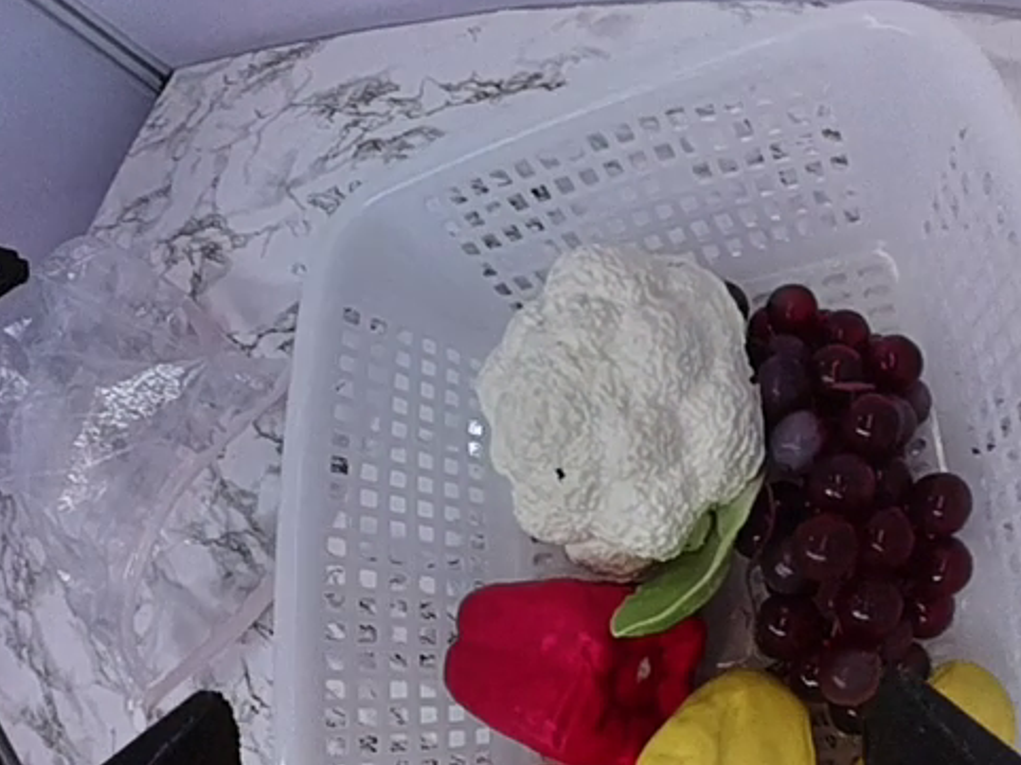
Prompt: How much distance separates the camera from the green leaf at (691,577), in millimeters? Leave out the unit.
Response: 206

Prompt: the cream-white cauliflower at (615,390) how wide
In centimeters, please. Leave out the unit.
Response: 9.9

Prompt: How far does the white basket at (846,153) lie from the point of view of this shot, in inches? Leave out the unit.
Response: 9.7

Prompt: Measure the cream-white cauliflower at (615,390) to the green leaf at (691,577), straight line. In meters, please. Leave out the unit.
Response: 0.060

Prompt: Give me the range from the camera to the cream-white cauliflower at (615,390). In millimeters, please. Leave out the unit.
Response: 215

